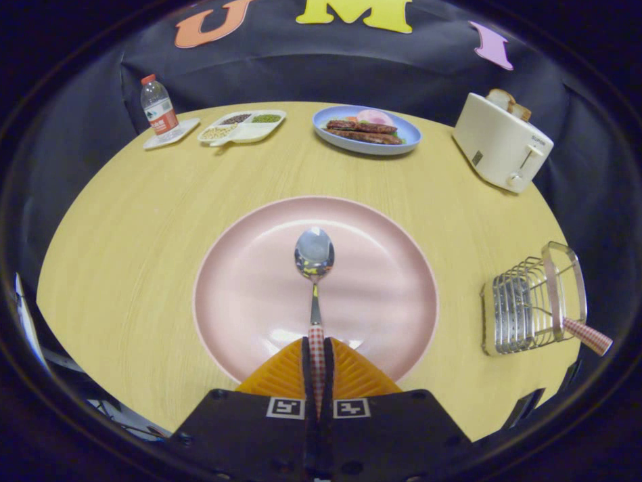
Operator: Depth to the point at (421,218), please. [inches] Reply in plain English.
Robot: The distance between the lens and the point at (421,218) is 9.6 inches.
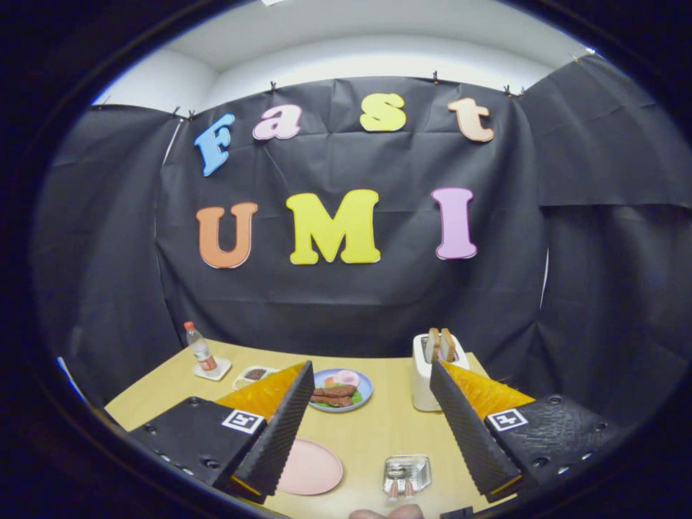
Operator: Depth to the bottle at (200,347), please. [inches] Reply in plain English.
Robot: The distance between the lens and the bottle at (200,347) is 22.0 inches.
